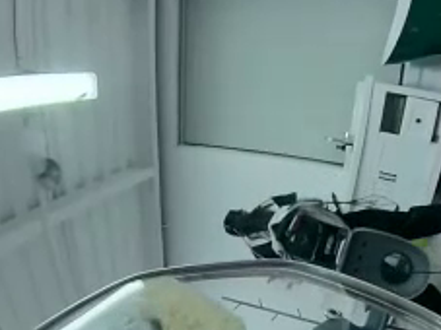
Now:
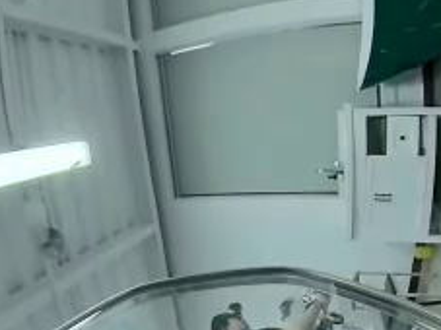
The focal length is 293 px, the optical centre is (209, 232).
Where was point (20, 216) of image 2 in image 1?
[18, 143]
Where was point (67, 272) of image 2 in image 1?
[60, 206]
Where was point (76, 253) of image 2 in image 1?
[72, 187]
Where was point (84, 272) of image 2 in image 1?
[78, 208]
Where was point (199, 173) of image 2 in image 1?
[205, 122]
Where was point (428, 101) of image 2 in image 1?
out of view
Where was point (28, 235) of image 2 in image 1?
[25, 164]
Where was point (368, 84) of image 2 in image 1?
[393, 60]
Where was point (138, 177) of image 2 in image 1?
[144, 118]
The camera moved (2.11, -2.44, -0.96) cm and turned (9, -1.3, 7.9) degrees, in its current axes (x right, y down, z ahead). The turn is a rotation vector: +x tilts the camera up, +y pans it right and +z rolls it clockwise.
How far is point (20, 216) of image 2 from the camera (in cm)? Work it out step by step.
Match in image 1: (18, 143)
Lens distortion: too large to triangulate
Estimated depth ≈ 187.4 cm
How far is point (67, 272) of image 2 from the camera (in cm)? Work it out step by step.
Match in image 1: (60, 206)
Lens distortion: too large to triangulate
Estimated depth ≈ 212.0 cm
